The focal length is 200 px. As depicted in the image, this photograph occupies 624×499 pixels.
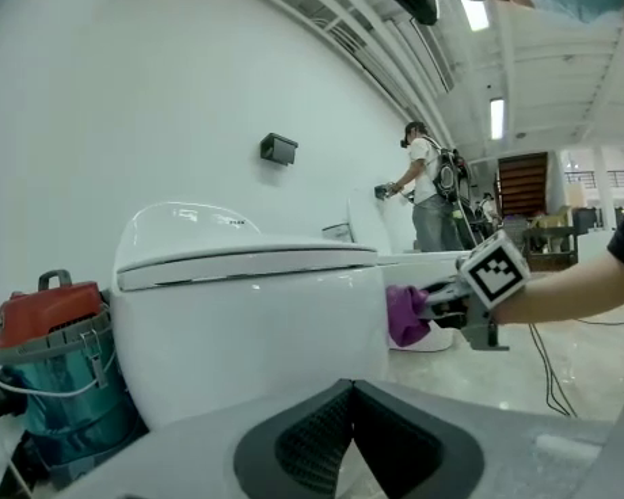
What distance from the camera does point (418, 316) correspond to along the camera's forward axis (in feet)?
0.87

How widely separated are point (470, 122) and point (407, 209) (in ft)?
8.51

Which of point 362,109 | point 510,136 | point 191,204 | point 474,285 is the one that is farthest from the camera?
point 510,136

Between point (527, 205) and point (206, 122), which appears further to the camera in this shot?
point (527, 205)

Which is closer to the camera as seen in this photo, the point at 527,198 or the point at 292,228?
the point at 292,228

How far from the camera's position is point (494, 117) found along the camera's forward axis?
2.16 metres

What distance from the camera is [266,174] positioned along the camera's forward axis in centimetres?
110.8

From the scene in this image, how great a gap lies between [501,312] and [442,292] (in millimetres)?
86

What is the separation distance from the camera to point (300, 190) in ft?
4.12

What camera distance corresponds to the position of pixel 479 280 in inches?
7.45

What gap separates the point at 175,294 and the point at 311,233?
1145 mm

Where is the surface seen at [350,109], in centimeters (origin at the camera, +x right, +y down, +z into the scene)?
(30.9, -132.7, 174.6)

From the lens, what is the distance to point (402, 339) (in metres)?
0.29

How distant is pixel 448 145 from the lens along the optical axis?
3.28m

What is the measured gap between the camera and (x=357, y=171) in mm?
1699

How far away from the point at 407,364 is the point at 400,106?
126.73 inches

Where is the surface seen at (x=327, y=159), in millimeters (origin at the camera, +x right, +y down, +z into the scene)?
(97, -655, 1452)

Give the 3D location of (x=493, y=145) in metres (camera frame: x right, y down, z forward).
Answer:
(3.725, -2.445, 3.196)

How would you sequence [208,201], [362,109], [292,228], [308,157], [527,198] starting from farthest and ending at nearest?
[527,198], [362,109], [308,157], [292,228], [208,201]

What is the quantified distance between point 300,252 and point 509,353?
95.7cm

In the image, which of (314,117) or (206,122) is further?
(314,117)

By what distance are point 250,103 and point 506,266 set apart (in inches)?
53.52

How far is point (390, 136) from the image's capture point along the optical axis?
2.26 m
